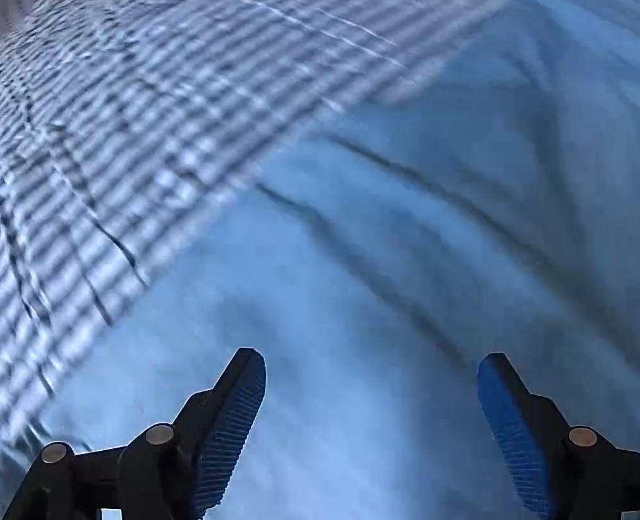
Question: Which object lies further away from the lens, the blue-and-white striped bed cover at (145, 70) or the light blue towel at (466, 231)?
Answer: the blue-and-white striped bed cover

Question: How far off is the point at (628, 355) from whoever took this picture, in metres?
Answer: about 0.149 metres

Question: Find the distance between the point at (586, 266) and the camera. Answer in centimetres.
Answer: about 17.2 centimetres

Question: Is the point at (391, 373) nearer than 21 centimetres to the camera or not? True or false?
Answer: true

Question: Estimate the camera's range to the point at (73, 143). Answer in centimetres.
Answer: about 27.3 centimetres

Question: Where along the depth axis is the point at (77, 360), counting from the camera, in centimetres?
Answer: about 19.7 centimetres

